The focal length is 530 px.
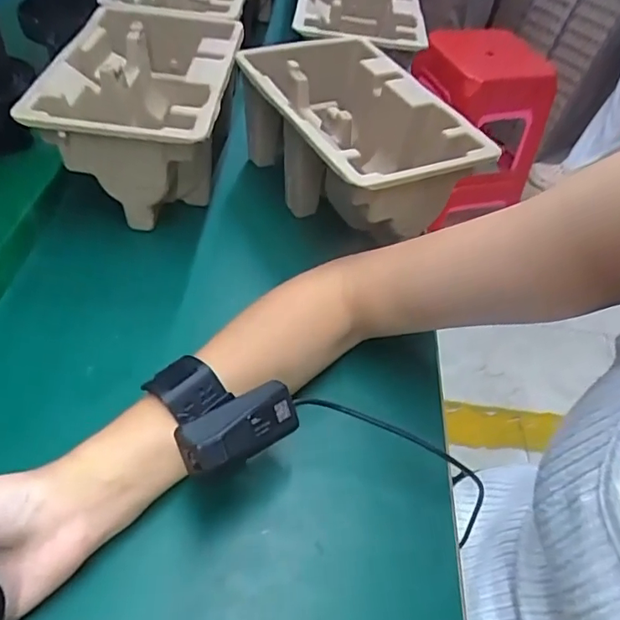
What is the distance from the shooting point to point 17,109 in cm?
38.0

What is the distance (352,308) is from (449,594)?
0.610 ft

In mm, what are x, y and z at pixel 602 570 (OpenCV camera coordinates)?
(131, 117, 236)

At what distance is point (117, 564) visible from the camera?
0.29 meters

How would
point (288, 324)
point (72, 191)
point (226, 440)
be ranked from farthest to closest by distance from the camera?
point (72, 191) → point (288, 324) → point (226, 440)

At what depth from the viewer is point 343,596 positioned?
30.8 centimetres

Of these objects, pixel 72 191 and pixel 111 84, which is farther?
pixel 72 191

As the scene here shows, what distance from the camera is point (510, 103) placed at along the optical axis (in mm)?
1246

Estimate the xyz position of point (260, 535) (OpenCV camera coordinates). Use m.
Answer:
(-0.030, 0.137, 0.320)

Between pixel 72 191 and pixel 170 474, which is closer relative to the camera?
pixel 170 474

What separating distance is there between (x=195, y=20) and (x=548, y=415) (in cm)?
110.8

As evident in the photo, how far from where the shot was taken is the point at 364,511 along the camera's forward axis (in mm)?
340

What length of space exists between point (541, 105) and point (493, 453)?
33.16 inches

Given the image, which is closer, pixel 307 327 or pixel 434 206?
pixel 307 327

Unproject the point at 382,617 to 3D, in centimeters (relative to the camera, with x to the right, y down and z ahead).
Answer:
(4.2, 17.7, 30.3)

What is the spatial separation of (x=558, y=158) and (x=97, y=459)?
177.0cm

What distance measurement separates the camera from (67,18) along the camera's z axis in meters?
0.61

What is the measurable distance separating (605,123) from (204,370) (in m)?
1.62

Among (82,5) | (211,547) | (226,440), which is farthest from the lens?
(82,5)

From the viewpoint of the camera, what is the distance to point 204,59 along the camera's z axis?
0.47m

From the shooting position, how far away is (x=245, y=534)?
31.8cm

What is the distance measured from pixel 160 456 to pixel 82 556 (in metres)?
0.06

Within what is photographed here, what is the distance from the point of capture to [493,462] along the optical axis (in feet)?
3.81
